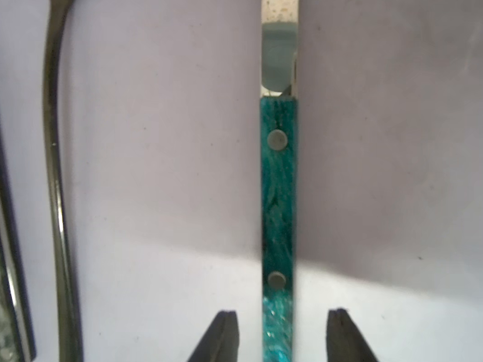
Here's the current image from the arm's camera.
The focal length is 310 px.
In image space from the wrist cam, does the gripper go up or down toward the teal fork at column 278, row 188?
Should be up.
After going 0.38 inches forward, am I still short of the teal fork at column 278, row 188?
Yes
